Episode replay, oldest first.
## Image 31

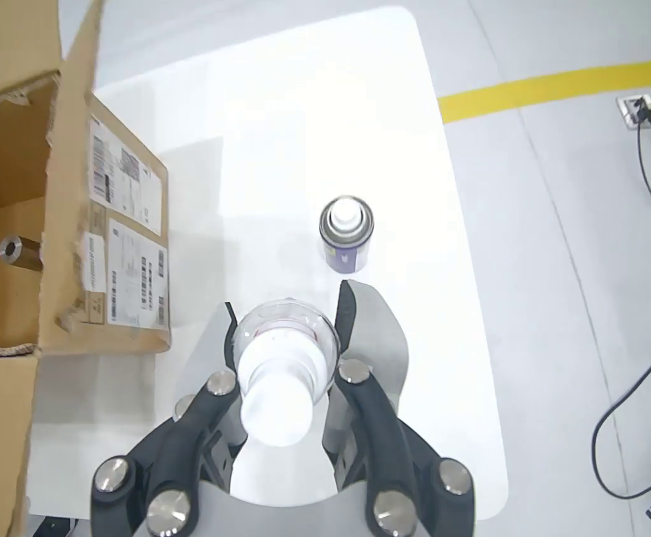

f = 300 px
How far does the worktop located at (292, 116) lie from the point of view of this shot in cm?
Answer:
38.5 centimeters
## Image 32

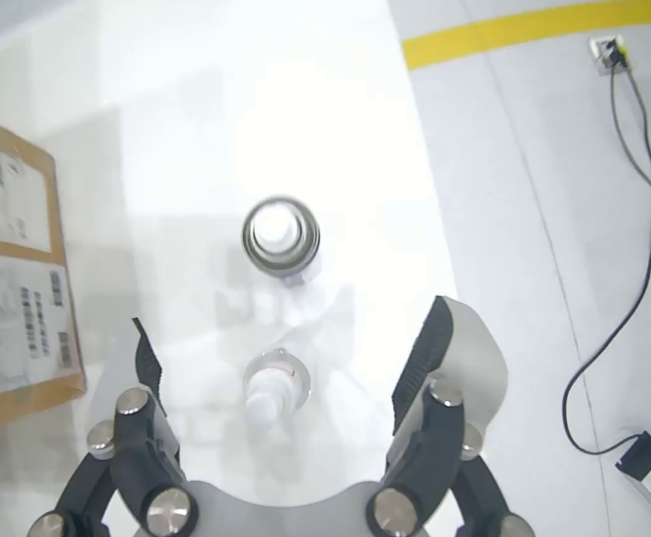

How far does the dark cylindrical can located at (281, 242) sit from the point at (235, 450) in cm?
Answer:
20.0 centimeters
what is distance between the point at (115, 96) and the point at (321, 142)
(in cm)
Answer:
20.5 centimeters
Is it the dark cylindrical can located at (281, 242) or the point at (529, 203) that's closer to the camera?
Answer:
the dark cylindrical can located at (281, 242)
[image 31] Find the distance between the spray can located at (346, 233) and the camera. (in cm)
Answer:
24.6 centimeters
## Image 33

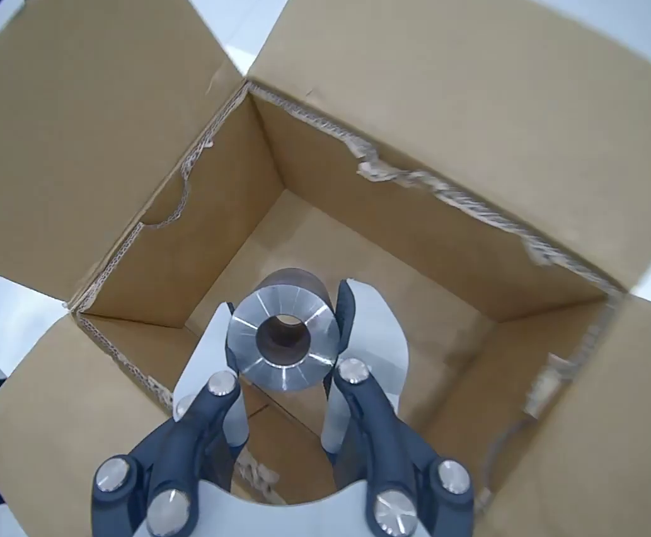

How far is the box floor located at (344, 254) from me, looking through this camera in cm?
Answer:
36.9 centimeters
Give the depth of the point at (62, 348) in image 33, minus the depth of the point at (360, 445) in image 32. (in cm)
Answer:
-4.4 centimeters
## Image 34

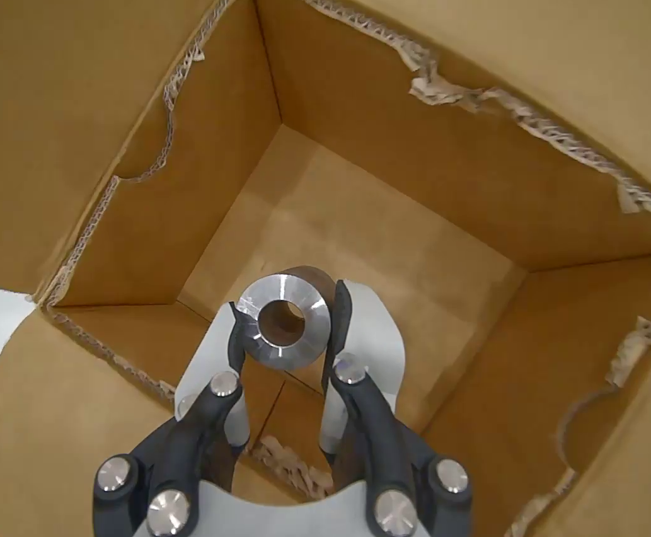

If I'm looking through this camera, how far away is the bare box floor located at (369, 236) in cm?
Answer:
32.1 centimeters
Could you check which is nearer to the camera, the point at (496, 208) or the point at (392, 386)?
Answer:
the point at (392, 386)
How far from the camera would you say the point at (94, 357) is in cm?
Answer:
15.3 centimeters
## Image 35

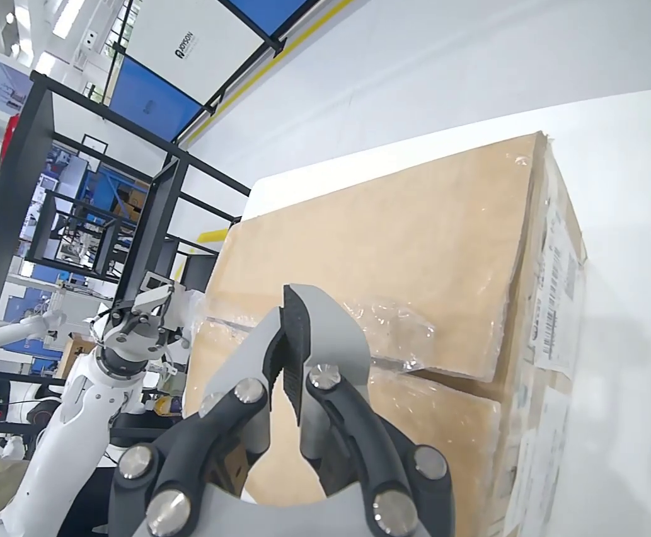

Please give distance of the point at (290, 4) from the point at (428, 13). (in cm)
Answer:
105.3 centimeters
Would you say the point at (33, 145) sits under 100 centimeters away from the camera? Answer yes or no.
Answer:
yes
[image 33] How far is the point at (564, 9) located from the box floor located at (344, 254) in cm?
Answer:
158.8 centimeters
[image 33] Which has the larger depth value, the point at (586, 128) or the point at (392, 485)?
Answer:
the point at (586, 128)
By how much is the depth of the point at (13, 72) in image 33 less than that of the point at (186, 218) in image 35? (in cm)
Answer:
270.6 centimeters
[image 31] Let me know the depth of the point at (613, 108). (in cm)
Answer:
93.0 centimeters
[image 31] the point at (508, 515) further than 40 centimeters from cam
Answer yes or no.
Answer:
yes
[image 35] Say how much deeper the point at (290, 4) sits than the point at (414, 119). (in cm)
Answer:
71.0 centimeters
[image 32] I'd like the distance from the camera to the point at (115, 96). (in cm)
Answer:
27.6 centimeters
